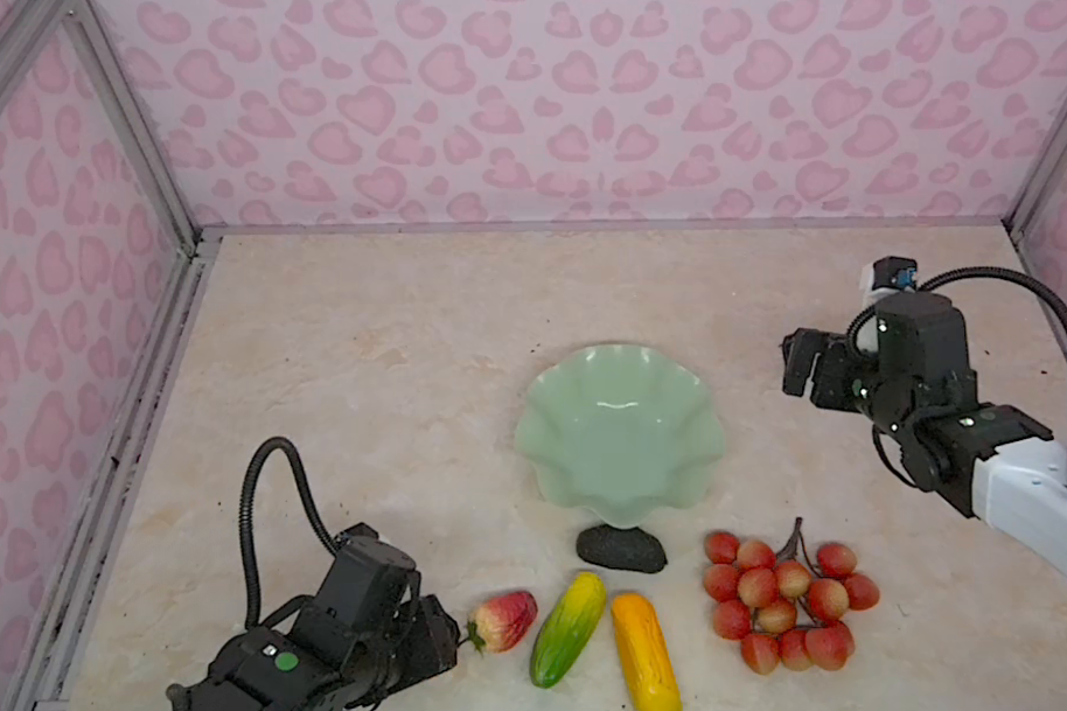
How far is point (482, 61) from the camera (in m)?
1.07
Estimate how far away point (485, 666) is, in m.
0.84
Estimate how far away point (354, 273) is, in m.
1.21
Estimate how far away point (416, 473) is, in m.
0.99
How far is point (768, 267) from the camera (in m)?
1.19
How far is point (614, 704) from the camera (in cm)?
83.4
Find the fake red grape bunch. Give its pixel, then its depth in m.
(789, 604), 0.868 m
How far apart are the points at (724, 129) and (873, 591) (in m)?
0.59
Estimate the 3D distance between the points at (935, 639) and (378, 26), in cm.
90.6
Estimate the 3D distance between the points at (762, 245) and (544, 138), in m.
0.34
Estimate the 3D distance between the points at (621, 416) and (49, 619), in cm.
65.7
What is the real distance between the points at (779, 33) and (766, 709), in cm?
74.3
